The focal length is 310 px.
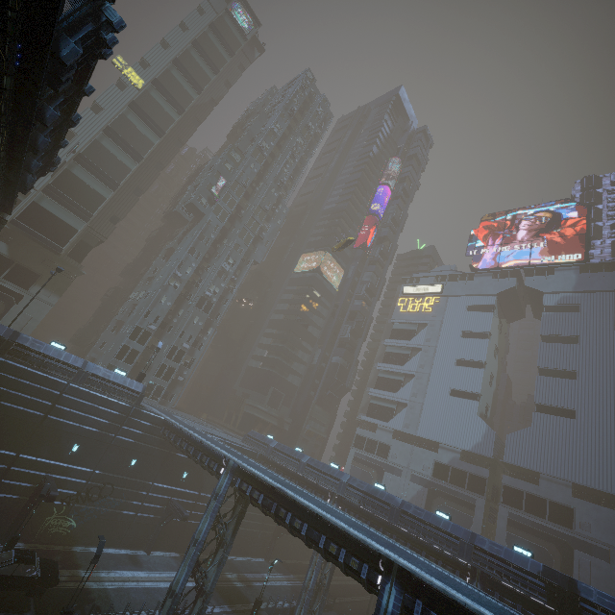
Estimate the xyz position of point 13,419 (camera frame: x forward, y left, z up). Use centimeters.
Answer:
(2433, 2323, -886)

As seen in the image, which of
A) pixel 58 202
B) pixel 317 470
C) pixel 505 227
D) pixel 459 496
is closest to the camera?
pixel 317 470

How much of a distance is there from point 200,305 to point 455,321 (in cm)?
4962

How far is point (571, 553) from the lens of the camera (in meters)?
37.4

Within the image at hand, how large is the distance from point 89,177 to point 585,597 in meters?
63.5

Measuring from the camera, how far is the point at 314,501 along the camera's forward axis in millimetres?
20031

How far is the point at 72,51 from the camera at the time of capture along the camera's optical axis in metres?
8.96

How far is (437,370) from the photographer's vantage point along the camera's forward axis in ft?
196

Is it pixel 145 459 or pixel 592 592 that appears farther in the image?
pixel 145 459

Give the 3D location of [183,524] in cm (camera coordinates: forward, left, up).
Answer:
(3381, 1368, -2383)

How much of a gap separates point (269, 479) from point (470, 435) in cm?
4251

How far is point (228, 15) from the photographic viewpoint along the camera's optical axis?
57344mm

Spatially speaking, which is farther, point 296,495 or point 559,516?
point 559,516

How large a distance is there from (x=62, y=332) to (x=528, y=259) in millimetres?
106138

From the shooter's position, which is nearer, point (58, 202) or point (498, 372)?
point (58, 202)

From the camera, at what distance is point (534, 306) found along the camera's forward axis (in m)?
61.7

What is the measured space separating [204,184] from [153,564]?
51.0 meters

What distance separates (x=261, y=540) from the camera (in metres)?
41.8

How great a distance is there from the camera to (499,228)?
68688mm

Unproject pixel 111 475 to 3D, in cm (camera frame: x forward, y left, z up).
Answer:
(2898, 1843, -1581)

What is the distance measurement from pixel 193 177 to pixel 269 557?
66.6 meters

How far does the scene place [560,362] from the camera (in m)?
48.4

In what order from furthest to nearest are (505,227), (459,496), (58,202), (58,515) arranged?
(505,227) > (459,496) > (58,202) > (58,515)
